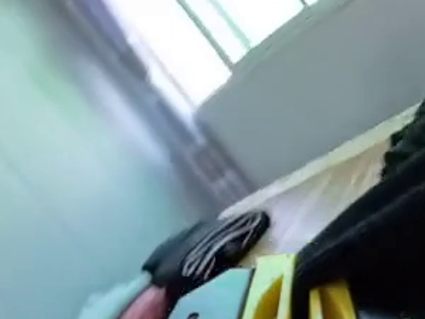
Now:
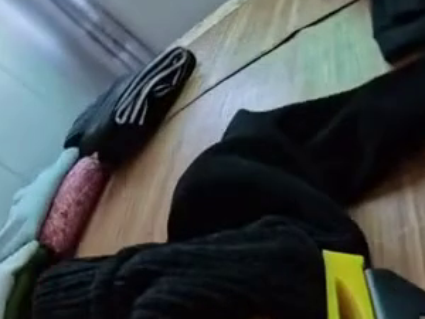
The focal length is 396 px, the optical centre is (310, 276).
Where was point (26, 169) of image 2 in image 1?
[110, 272]
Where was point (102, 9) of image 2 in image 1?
[210, 137]
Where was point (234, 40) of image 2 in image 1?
[308, 209]
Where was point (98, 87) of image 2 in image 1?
[190, 213]
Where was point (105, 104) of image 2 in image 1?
[182, 245]
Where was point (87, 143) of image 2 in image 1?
[159, 277]
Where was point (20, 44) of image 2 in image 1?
[132, 153]
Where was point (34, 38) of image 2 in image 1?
[145, 150]
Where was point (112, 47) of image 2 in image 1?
[214, 173]
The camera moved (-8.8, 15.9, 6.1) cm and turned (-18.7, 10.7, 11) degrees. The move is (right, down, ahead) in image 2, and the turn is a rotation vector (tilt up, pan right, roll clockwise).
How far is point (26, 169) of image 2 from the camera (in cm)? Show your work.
Same point in image 1: (110, 272)
Lens distortion: too large to triangulate
Depth by eye ≈ 202.3 cm
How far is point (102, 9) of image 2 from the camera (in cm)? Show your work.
Same point in image 1: (210, 137)
Lens distortion: too large to triangulate
Depth by eye ≈ 232.8 cm
